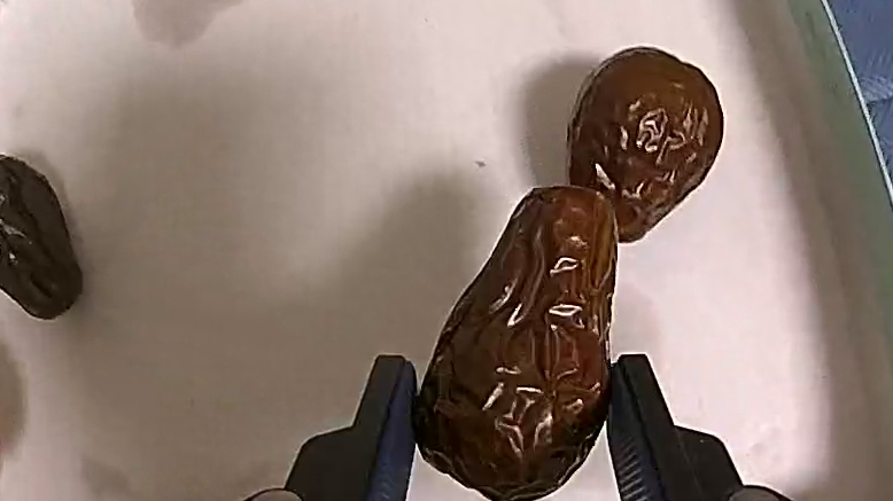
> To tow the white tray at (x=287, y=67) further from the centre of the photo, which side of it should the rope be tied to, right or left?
left
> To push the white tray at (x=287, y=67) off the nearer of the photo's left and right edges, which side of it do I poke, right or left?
right
